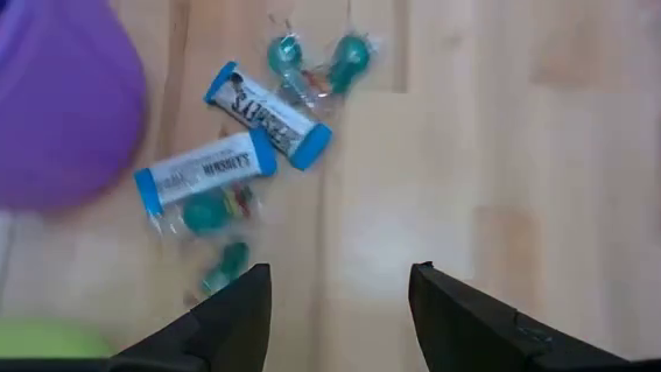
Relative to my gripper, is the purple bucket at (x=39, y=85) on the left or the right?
left
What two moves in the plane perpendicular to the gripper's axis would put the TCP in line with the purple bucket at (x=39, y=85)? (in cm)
Move the gripper 11.9 cm to the left and 5.2 cm up.
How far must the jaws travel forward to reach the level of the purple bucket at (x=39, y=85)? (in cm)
Roughly 6.3 cm ahead of the tips.
